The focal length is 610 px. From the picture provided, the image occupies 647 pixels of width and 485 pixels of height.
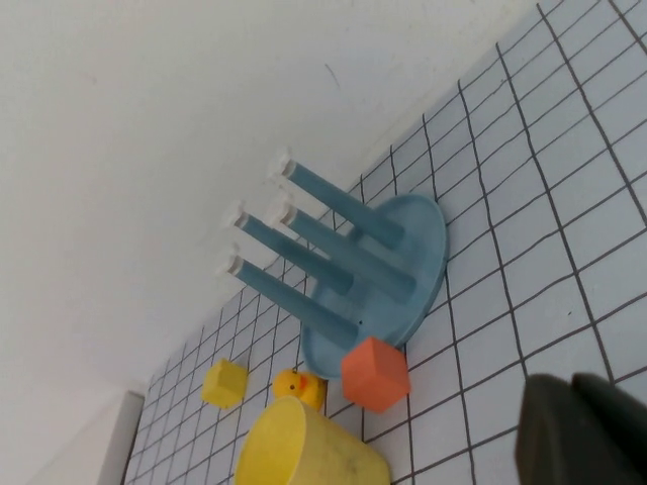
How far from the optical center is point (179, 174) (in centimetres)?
66.6

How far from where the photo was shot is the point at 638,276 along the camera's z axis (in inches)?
12.59

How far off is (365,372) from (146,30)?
367 millimetres

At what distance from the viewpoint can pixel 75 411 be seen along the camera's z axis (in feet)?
3.280

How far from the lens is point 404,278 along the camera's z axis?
18.03 inches

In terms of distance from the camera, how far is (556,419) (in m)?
0.093

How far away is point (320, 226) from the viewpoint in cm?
43.3

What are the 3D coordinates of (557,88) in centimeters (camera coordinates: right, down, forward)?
(17.5, -11.7, 44.4)

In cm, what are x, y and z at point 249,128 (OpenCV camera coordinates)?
(-6.6, -12.2, 61.4)

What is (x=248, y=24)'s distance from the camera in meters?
0.541

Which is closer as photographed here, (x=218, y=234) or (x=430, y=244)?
(x=430, y=244)

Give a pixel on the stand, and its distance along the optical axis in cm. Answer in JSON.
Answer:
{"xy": [419, 243], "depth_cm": 48.2}

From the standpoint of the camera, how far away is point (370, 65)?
0.557 meters

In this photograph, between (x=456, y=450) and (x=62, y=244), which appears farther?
(x=62, y=244)

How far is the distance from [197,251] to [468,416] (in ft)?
1.512

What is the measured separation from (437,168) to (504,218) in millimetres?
112

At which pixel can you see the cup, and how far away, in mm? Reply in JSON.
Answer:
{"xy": [303, 450], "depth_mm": 353}

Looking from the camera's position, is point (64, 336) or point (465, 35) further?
point (64, 336)

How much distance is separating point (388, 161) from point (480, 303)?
0.758 ft
